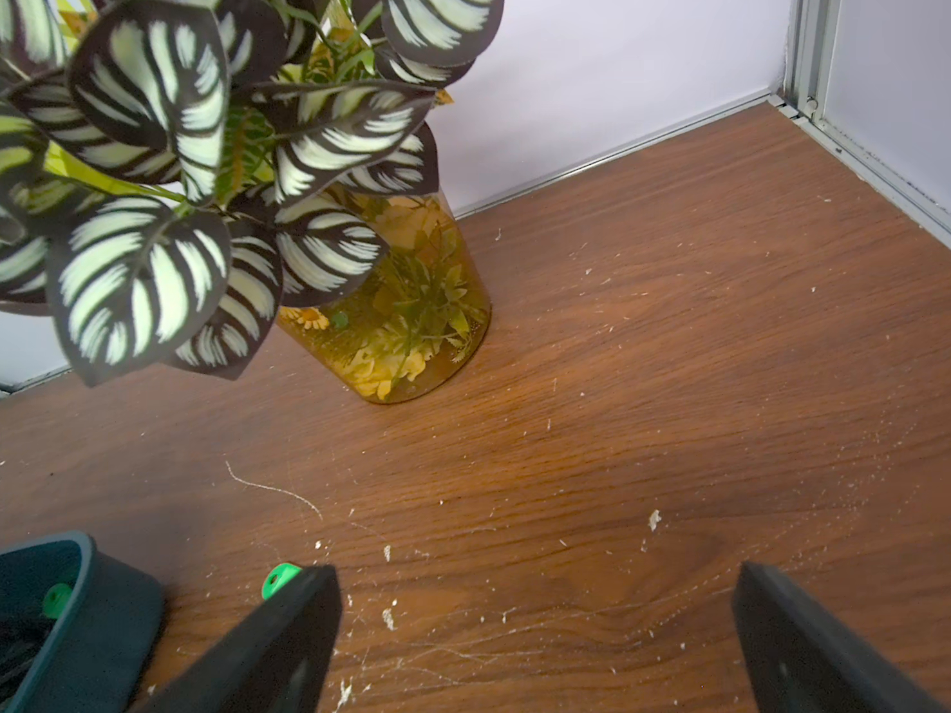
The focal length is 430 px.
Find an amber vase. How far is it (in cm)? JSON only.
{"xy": [403, 331], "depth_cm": 31.9}
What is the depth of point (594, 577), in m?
0.23
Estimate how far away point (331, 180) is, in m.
0.14
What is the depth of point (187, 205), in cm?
14.7
